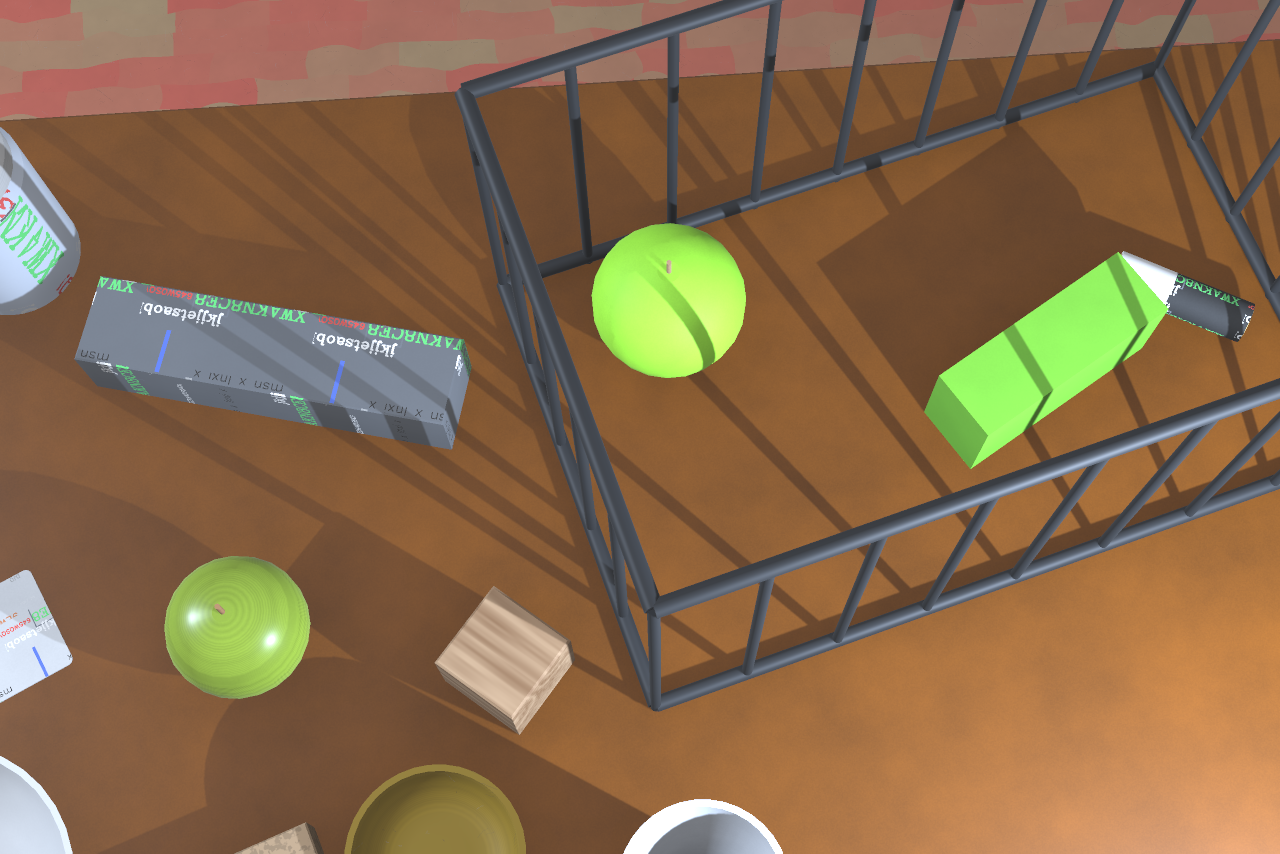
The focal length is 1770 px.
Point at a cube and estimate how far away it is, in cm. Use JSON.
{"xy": [506, 660], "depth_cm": 80.2}
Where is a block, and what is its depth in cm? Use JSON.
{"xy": [1044, 359], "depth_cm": 84.0}
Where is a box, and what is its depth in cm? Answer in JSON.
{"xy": [275, 362], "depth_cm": 85.7}
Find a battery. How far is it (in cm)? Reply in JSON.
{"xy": [1195, 299], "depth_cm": 88.2}
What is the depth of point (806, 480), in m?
0.88
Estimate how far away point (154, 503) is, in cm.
87.5
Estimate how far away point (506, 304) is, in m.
0.90
